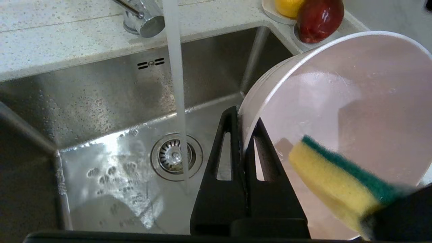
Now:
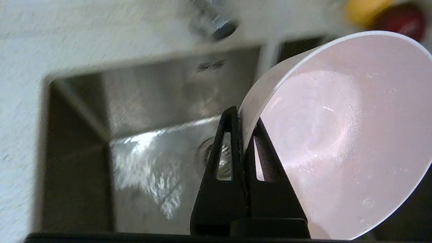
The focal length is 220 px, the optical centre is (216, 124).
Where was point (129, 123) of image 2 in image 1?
[75, 129]
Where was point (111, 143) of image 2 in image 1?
[58, 153]
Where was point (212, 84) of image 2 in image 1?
[157, 82]
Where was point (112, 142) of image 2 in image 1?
[58, 151]
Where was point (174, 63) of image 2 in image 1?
[111, 63]
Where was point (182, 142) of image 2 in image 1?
[135, 143]
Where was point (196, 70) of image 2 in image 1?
[137, 68]
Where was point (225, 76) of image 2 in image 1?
[169, 72]
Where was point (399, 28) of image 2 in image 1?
[319, 15]
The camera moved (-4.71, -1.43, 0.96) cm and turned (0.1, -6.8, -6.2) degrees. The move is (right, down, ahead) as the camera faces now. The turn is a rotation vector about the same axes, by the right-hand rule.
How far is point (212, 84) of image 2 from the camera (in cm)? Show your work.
Match in image 1: (157, 82)
Lens distortion: small
Corrected for the turn = (157, 82) rotated by (-0.1, 6.8, 6.2) degrees = (189, 79)
Disparity in x = 189 - 212 = -23 px
Pixels from centre = 189 - 216 = -27 px
Depth = (focal length * move right - pixels from centre * move ahead) / disparity = (220 * (-4.71) - (-27) * 0.96) / (-23) = (-1036.2 - (-25.92)) / (-23) = -1010.28 / (-23) = 43.9 cm
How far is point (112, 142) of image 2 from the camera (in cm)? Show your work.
Match in image 1: (58, 151)
Lens distortion: small
Corrected for the turn = (58, 151) rotated by (-0.1, 6.8, 6.2) degrees = (93, 135)
Disparity in x = 93 - 112 = -19 px
Pixels from centre = 93 - 216 = -123 px
Depth = (focal length * move right - pixels from centre * move ahead) / disparity = (220 * (-4.71) - (-123) * 0.96) / (-19) = (-1036.2 - (-118.08)) / (-19) = -918.12 / (-19) = 48.3 cm
